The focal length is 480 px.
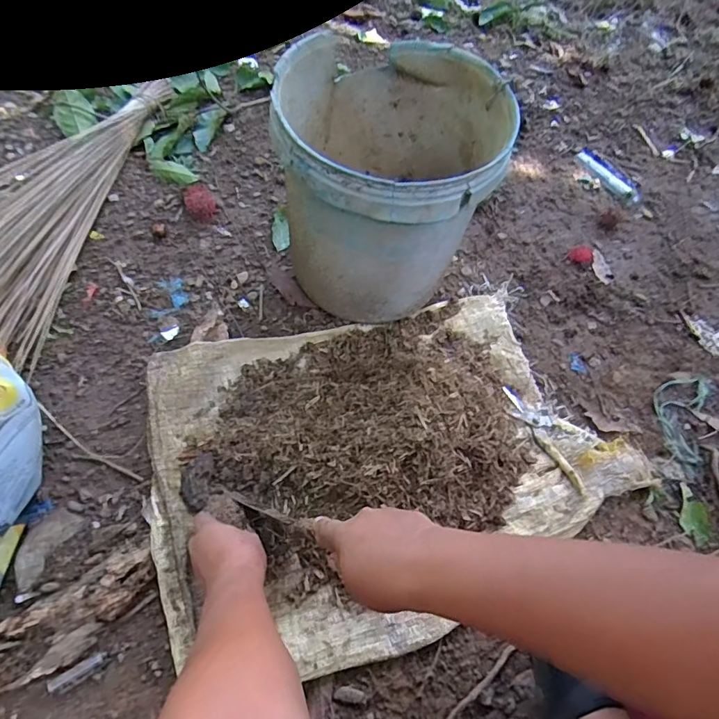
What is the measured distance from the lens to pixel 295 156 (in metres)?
0.530

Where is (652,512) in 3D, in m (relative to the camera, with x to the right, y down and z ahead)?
(0.407, 0.212, 0.671)

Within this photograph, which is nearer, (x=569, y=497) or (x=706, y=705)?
(x=706, y=705)

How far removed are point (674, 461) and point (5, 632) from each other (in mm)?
880

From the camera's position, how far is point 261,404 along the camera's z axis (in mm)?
683

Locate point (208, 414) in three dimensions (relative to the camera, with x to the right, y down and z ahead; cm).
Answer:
(-21.2, 7.7, 67.8)

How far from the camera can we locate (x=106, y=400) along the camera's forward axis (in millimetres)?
689

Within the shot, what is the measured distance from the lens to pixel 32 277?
0.772 m

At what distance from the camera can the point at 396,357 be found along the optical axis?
2.173ft

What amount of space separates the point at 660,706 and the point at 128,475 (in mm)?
605

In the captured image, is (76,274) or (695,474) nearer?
(695,474)

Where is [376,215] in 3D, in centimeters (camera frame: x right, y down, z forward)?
(1.9, -16.1, 53.8)

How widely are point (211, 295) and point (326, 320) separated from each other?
0.198 m

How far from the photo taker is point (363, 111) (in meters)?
0.753

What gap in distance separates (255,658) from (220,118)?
1.061 metres

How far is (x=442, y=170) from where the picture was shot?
0.786 meters

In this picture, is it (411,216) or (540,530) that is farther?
(540,530)

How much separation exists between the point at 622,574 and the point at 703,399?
68.2cm

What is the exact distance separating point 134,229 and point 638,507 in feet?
3.058

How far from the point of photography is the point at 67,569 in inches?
22.24

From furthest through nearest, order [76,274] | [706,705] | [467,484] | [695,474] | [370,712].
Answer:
1. [76,274]
2. [695,474]
3. [467,484]
4. [370,712]
5. [706,705]

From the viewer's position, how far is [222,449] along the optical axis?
0.629 m

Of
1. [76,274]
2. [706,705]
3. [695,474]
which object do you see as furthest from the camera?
[76,274]
